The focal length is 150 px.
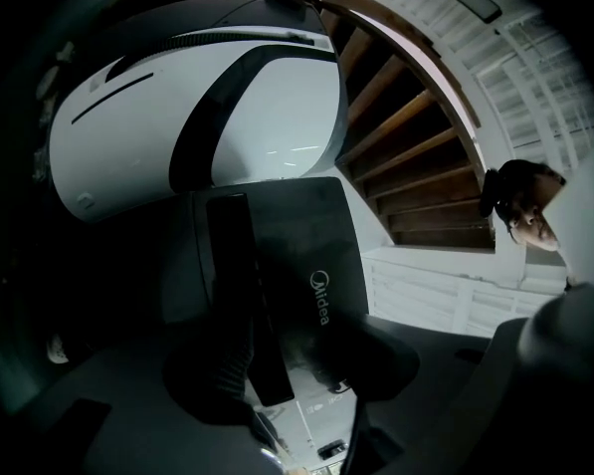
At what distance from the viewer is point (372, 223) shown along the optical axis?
1.967m

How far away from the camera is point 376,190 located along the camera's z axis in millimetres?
1639

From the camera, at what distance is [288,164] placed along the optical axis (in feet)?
1.362

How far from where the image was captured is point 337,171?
1765 millimetres

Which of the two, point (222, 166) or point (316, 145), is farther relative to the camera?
point (316, 145)

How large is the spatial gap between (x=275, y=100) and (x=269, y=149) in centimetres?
11.8

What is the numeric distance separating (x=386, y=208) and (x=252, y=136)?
1920mm

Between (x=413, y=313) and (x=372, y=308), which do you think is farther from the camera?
(x=372, y=308)

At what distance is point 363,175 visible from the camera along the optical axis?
1.572m

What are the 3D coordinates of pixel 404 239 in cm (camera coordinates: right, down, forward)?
(153.3, 3.1, 189.3)

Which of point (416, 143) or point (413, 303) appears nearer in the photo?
point (416, 143)

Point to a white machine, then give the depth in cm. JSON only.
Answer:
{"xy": [175, 126], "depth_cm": 20.2}

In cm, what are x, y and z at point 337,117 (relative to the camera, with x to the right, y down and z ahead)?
(10.7, -31.5, 32.4)

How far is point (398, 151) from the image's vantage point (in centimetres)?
106.6

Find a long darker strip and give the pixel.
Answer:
(236,275)

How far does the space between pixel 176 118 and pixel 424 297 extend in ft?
9.267

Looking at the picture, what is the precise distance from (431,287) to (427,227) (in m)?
0.913

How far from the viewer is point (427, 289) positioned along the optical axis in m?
1.687

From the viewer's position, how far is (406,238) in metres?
1.855
